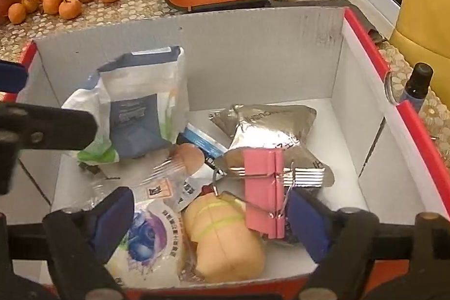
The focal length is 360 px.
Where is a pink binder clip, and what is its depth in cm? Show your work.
Pixel: (264, 190)
Opposite edges: (262, 148), (265, 234)
Size in the image = sqrt((265 - 262)^2 + (234 - 148)^2) = 86 px
Actual size ≈ 5.2 cm
Depth = focal length * actual size / size in the image = 360 * 5.2 / 86 = 21.8 cm
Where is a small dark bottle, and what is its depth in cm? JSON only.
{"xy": [416, 89], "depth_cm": 31.4}
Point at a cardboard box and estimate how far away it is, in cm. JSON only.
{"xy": [313, 56], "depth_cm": 32.8}
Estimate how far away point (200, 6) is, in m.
0.479
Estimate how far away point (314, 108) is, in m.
0.358
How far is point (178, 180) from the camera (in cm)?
26.7
